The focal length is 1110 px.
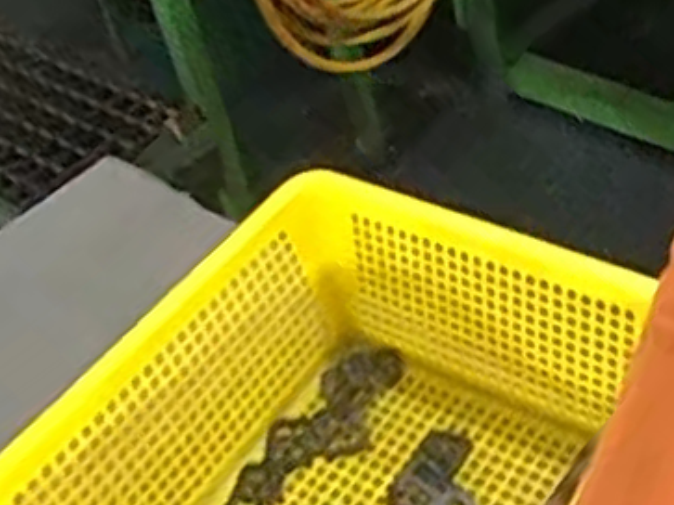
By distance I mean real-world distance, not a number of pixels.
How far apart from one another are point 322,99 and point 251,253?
1.197 m

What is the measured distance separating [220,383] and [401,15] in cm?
113.4

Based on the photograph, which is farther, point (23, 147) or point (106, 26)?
point (106, 26)

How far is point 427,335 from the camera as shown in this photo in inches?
24.04

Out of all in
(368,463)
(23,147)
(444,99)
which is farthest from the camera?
(444,99)

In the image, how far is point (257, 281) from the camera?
0.592m

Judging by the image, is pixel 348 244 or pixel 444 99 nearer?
pixel 348 244

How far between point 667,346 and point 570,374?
0.242 m

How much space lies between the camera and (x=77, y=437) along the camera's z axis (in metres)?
0.524

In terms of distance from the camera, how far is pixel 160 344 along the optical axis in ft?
1.796

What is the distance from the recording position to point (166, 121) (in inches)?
59.32

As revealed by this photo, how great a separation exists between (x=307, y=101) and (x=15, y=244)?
1.000 metres

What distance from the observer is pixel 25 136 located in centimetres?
150.0

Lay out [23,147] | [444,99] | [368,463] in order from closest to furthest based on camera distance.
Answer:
[368,463]
[23,147]
[444,99]

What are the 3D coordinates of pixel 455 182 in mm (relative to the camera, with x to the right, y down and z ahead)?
(206, -121, 1913)

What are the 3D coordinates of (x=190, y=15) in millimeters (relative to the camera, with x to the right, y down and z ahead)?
(-185, -304, 1443)

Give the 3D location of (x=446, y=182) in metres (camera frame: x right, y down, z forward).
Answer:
(0.190, -0.121, 1.912)

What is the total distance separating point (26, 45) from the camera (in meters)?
1.778

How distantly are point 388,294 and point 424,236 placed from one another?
0.055 m

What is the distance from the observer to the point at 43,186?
1.483 m

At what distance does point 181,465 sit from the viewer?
576 mm

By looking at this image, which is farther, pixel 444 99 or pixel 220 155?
pixel 444 99

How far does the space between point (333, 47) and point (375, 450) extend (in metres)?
1.108
